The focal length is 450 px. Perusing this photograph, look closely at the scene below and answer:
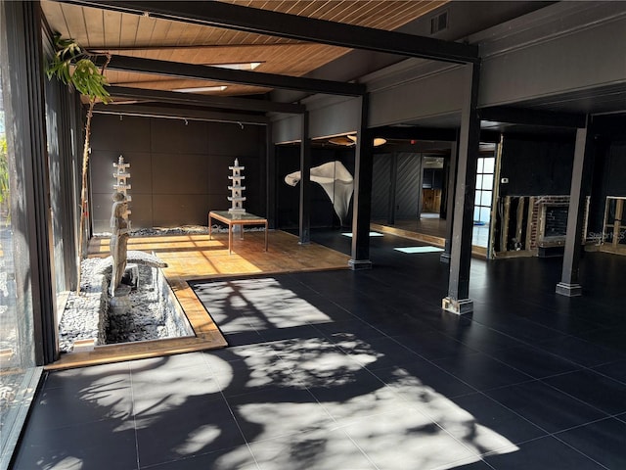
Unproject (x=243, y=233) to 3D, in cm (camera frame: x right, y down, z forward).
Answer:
(-169, -4, 1075)

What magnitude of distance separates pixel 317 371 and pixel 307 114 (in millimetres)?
6787

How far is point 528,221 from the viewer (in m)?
8.80

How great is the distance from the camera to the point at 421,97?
18.6ft

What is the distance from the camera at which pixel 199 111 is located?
415 inches

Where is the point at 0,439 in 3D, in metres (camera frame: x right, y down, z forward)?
(-1.59, 1.03, 2.26)

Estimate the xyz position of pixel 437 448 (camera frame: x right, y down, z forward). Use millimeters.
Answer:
(716, 1227, 2555)

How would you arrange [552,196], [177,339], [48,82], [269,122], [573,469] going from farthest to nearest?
[269,122]
[552,196]
[48,82]
[177,339]
[573,469]

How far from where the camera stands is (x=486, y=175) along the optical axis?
1280cm

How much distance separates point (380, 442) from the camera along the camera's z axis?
2609 mm

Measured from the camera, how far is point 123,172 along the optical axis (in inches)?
405

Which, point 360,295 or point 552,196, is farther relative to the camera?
point 552,196

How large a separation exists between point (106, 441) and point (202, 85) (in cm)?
730

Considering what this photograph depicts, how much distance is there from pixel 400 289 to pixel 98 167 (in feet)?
27.0

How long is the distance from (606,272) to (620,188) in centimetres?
274

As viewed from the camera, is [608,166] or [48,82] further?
[608,166]

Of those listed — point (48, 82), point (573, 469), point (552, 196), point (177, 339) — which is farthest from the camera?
point (552, 196)

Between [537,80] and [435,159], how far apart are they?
13.0 m

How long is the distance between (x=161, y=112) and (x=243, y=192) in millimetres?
3031

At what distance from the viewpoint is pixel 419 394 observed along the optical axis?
3176 mm

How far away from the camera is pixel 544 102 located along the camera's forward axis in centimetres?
450

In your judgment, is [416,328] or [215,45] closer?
[416,328]

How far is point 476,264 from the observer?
26.0 feet
